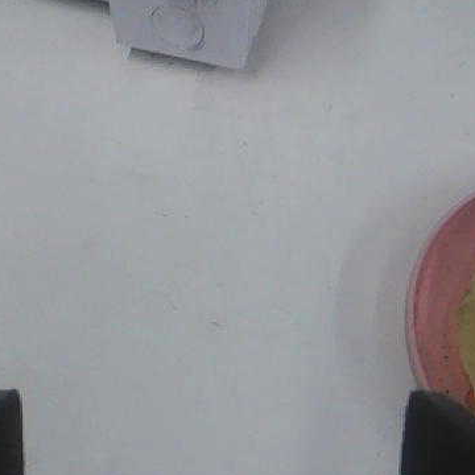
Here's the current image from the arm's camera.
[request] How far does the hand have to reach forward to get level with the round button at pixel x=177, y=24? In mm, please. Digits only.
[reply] 358
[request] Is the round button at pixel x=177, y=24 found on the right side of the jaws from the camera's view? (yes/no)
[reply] No
